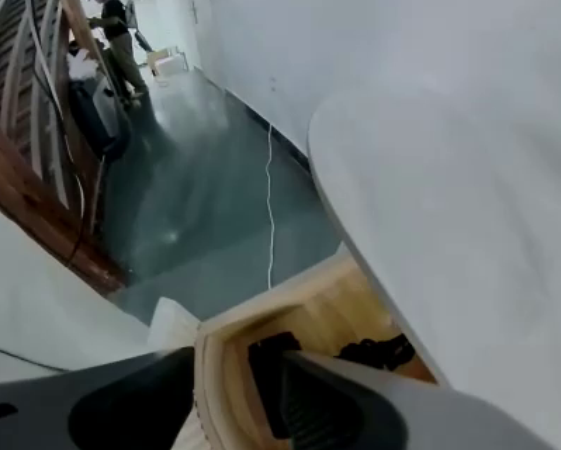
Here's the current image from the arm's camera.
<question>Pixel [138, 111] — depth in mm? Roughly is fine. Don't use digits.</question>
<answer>Two thousand one hundred nine millimetres.</answer>
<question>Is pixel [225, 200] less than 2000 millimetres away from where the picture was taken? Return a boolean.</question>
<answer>True</answer>
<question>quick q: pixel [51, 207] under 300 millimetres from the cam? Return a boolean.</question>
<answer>False</answer>
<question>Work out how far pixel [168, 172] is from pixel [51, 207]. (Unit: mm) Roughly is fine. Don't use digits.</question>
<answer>Nine hundred fifty-four millimetres.</answer>
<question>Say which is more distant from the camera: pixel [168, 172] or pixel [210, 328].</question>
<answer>Pixel [168, 172].</answer>
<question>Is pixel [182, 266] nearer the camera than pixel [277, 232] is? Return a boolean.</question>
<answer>True</answer>
